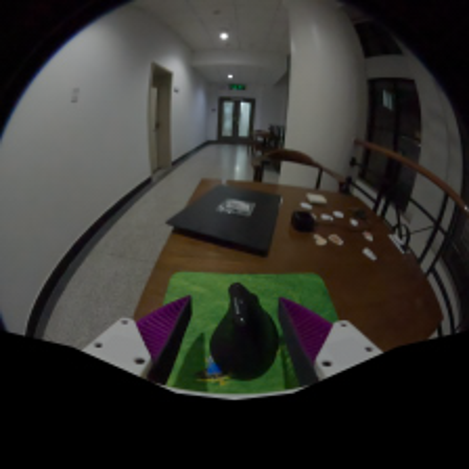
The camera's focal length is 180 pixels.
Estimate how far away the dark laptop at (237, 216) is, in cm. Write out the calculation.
Real size ≈ 20.8 cm
Edges: (191, 205), (273, 225)
Size in the image = sqrt((273 - 191)^2 + (225 - 205)^2) = 84 px
Depth = focal length * real size / size in the image = 180 * 20.8 / 84 = 44.6 cm
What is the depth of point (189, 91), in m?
3.387
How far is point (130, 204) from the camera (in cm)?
208.5
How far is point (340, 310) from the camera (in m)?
0.235
